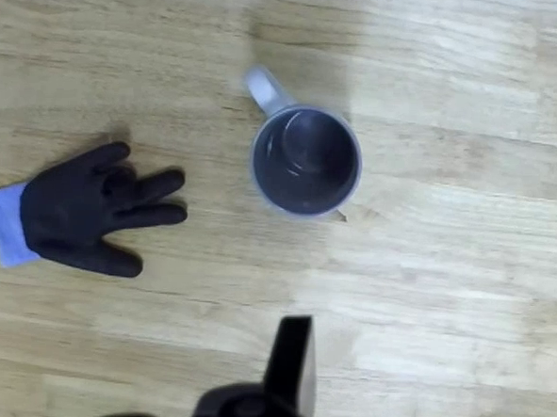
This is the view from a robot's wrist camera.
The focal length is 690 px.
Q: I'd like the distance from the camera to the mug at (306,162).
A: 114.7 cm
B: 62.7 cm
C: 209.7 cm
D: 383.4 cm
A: B
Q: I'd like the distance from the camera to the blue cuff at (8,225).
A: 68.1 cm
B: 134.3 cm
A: A
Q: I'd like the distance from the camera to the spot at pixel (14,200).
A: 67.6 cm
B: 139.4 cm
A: A
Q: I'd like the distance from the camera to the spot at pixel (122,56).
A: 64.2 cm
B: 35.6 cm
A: A
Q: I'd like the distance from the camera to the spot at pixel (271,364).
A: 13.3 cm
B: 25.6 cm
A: A
